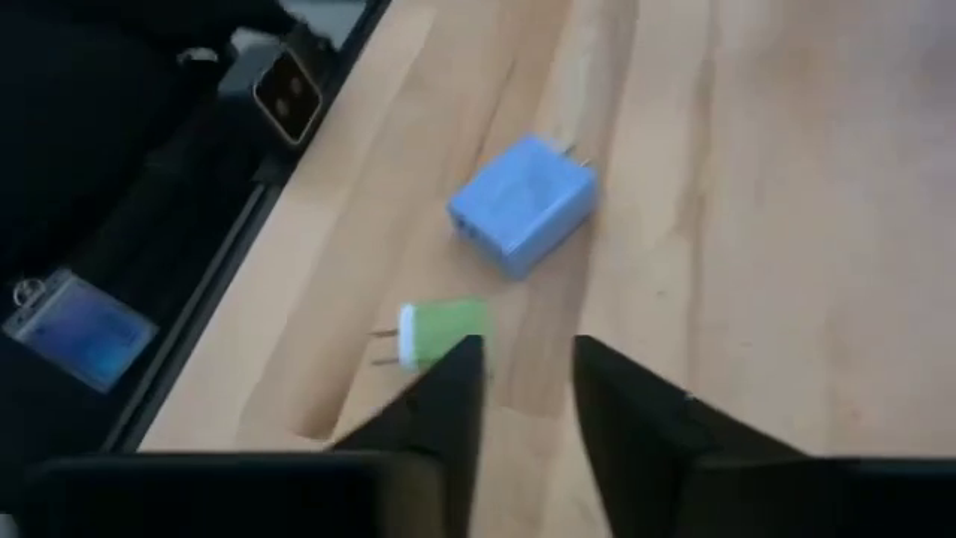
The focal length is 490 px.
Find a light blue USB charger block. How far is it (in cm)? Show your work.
Pixel: (523, 203)
Opposite edges: (488, 164), (562, 238)
Apparent span = sqrt((562 - 488)**2 + (238 - 164)**2) = 105 px
Actual span ~ 4.8 cm
Distance = focal length * actual span / apparent span = 490 * 4.8 / 105 = 22.4 cm
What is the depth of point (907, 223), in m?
0.203
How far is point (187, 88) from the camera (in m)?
0.521
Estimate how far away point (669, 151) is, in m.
0.246
